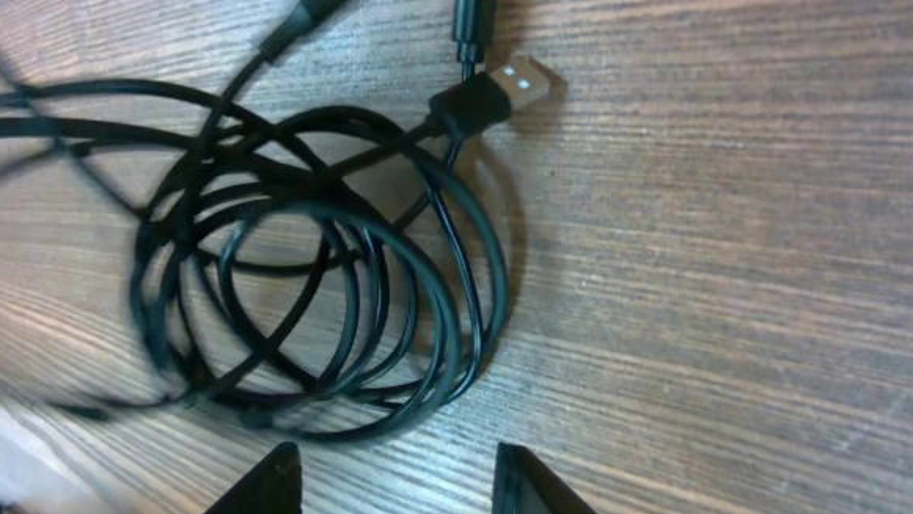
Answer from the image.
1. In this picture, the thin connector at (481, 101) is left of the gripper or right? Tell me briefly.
I'd say right.
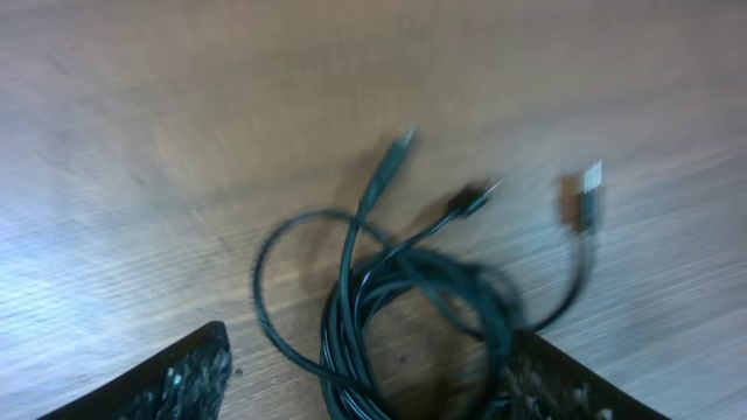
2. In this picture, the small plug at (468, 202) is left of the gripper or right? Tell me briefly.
I'd say right.
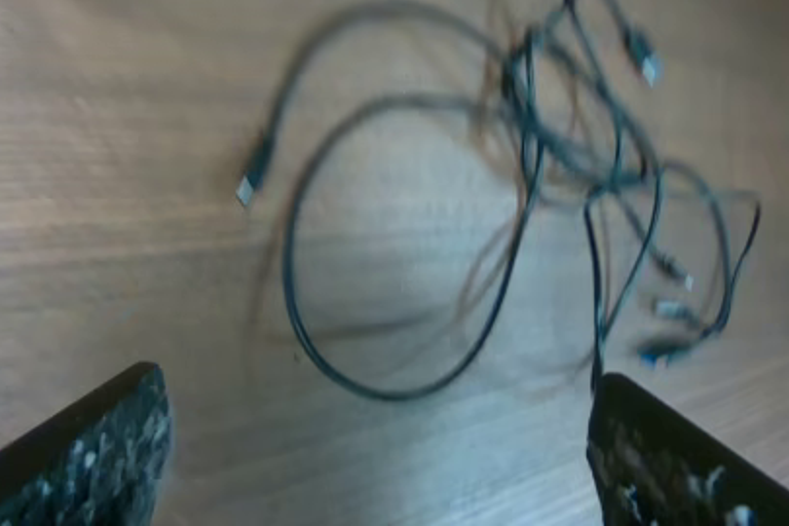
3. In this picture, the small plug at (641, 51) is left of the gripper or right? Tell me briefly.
I'd say right.
